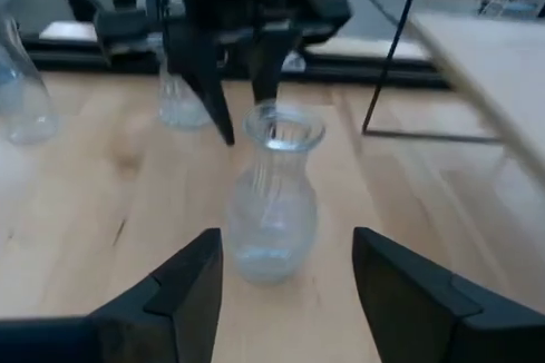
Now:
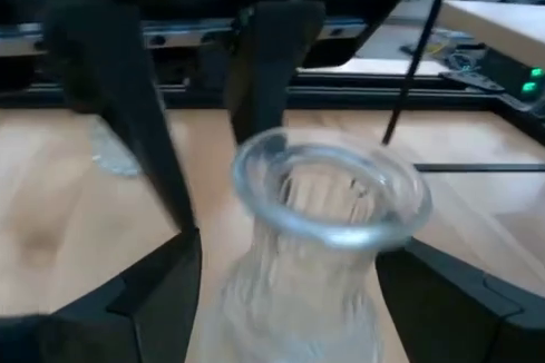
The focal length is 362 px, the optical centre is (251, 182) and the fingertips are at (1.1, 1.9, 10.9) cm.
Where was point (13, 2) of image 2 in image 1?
[150, 26]
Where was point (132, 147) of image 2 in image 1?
[203, 100]
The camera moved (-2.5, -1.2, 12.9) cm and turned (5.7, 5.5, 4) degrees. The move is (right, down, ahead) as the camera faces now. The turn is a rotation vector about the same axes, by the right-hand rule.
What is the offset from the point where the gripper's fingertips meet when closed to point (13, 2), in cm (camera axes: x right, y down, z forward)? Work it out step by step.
In image 1: (150, 26)
Lens distortion: small
With the camera's turn undone = (150, 26) rotated by (-5.7, -5.5, -4) degrees = (106, 71)
Shift in x = 106 - 13 = 93 px
Pixels from centre = 106 - 251 = -145 px
Depth = (focal length × move right - pixels from centre × move ahead) / shift = (362 × (-2.5) - (-145) × 12.9) / 93 = (-905 - (-1870.5)) / 93 = 965.5 / 93 = 10.4 cm
Right of the camera = (x - centre x) × depth / focal length = (13 - 251) × 10.4 / 362 = -6.8 cm
Down from the camera = (y - centre y) × depth / focal length = (2 - 182) × 10.4 / 362 = -5.2 cm
From the fingertips = (right, down, depth) - fingertips = (-6.8, -5.2, 10.4) - (1.1, 1.9, 10.9) = (-7.9, -7.1, -0.5) cm
Would the fingertips close on that exact spot? no
